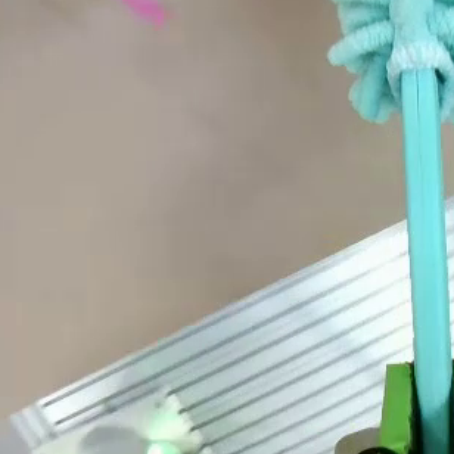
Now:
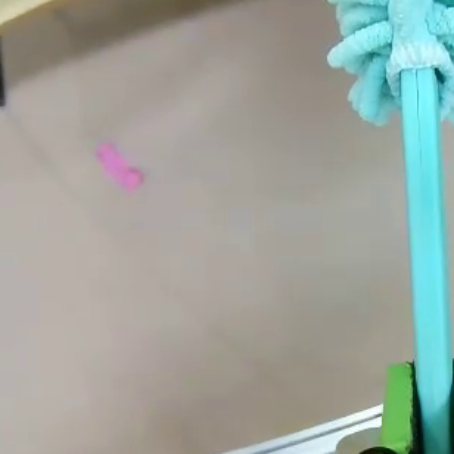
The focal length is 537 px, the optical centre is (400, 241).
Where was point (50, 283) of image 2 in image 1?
[69, 140]
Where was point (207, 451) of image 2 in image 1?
[248, 291]
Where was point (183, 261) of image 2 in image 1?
[209, 91]
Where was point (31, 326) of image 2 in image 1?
[50, 191]
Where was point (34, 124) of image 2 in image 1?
out of view
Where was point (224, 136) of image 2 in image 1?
out of view
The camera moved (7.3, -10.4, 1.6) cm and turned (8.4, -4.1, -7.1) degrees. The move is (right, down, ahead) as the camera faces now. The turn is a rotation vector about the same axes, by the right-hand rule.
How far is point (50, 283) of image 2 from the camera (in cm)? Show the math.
In image 1: (69, 140)
Lens distortion: too large to triangulate
Estimated depth ≈ 43.7 cm
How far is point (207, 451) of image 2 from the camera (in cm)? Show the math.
In image 1: (248, 291)
Lens distortion: too large to triangulate
Estimated depth ≈ 48.2 cm
